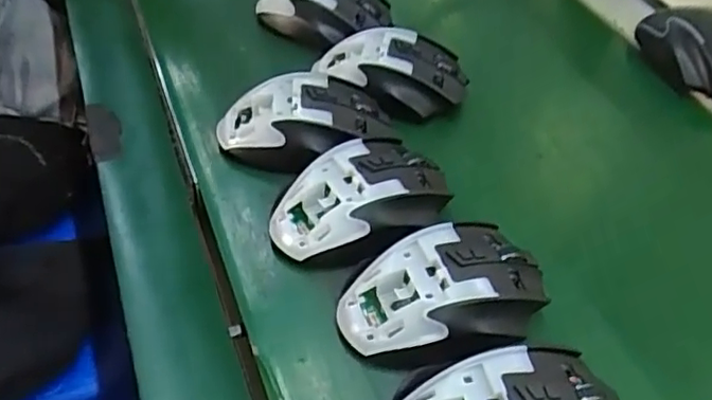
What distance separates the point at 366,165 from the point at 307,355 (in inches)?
4.67

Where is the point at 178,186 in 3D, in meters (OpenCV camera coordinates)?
(-0.119, -0.009, 0.434)

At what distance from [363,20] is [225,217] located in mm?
227

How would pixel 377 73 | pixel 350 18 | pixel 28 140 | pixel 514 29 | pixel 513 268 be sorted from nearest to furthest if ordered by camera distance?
pixel 513 268 < pixel 377 73 < pixel 350 18 < pixel 28 140 < pixel 514 29

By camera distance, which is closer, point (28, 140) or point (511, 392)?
point (511, 392)

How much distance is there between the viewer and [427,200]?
1.317 feet

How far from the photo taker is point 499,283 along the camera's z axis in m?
0.346

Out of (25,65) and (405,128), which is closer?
(405,128)

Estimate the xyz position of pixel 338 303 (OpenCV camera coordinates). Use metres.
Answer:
(-0.010, 0.057, 0.359)

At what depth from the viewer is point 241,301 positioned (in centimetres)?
37.4

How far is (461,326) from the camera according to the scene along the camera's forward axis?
33.2cm

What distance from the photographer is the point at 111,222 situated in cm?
37.8

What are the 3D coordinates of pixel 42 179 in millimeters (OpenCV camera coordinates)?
(-307, -20, 637)

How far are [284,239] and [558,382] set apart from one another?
0.579 ft

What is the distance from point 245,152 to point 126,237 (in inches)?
3.98

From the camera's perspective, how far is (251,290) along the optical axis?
1.235 feet

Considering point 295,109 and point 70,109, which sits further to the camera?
point 70,109

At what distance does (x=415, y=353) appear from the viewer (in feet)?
1.093

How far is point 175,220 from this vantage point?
412 mm

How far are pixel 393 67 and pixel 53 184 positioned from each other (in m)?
0.373

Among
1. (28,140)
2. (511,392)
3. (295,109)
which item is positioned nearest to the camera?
(511,392)

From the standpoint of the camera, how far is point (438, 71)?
49.0cm
